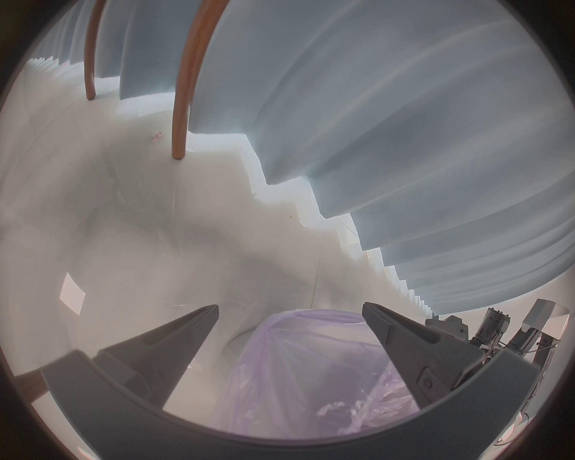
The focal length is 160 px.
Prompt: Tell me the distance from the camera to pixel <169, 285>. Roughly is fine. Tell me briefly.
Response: Maybe 8 inches.

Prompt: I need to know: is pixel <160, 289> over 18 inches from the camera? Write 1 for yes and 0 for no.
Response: 0

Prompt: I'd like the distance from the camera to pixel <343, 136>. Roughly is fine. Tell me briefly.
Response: 11 inches or so.

